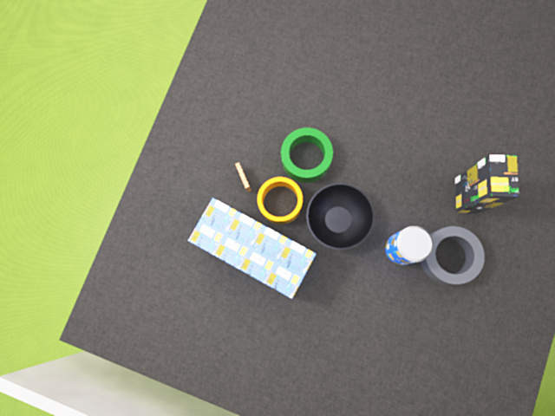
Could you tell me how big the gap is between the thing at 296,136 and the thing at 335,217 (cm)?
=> 2.9 centimetres.
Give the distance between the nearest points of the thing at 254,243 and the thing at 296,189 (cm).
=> 2.4 centimetres.
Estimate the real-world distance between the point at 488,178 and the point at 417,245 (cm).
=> 17.1 centimetres.
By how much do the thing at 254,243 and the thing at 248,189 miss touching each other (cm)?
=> 5.7 centimetres.
